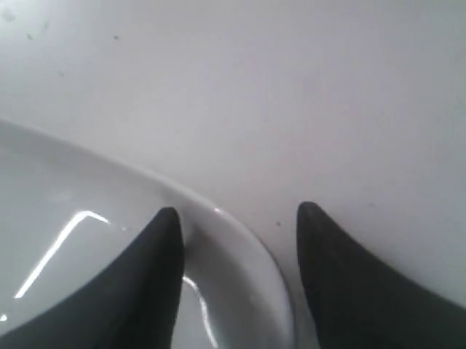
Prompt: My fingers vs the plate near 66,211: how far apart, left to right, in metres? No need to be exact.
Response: Left: 0.06 metres

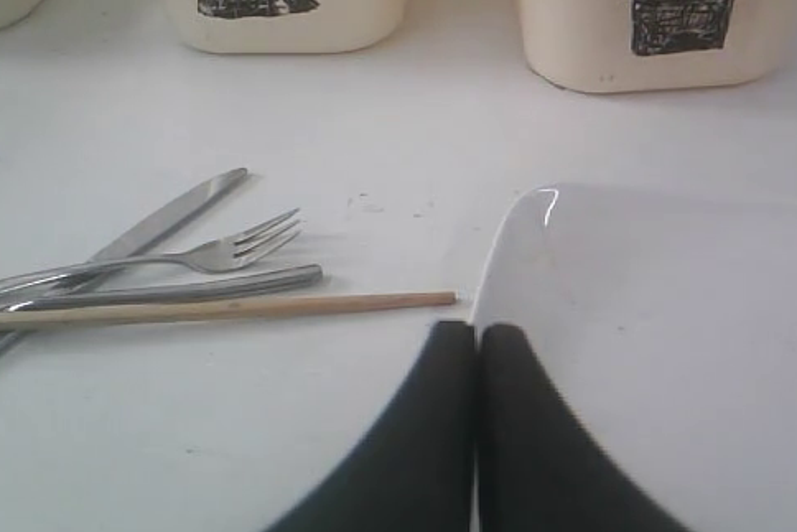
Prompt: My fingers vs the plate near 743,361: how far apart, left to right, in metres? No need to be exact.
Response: Right: 0.11 metres

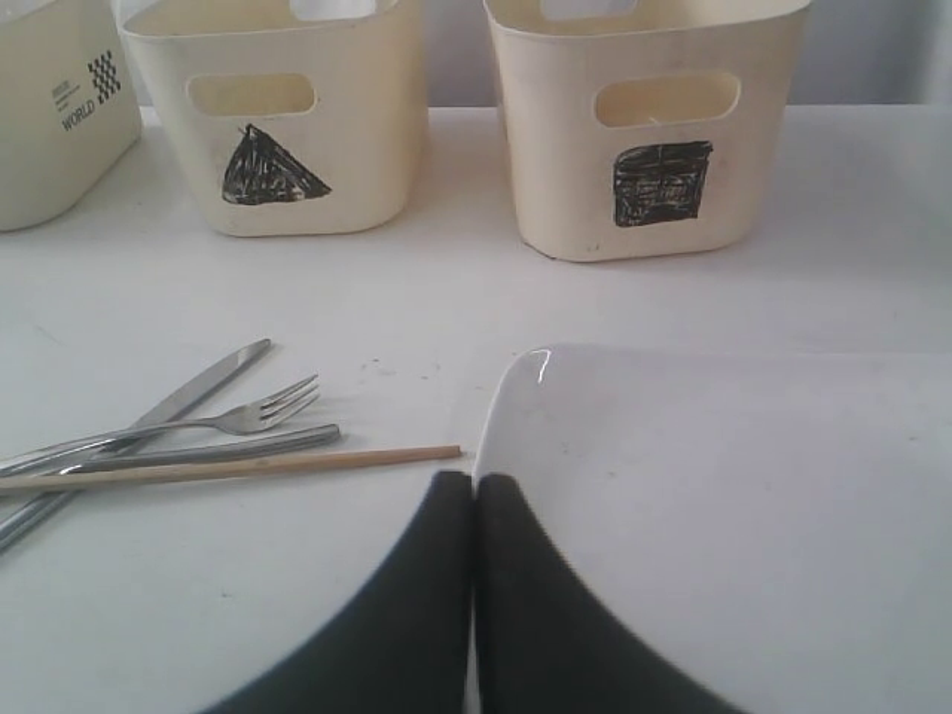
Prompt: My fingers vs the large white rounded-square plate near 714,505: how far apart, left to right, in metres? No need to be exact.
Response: Right: 0.11 metres

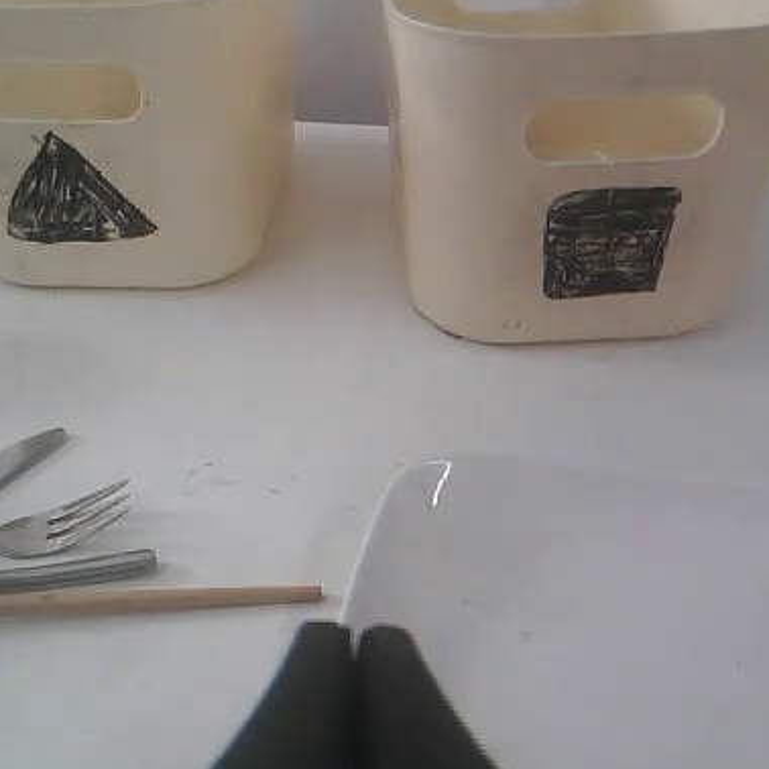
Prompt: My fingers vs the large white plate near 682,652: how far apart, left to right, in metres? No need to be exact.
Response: Right: 0.11 metres

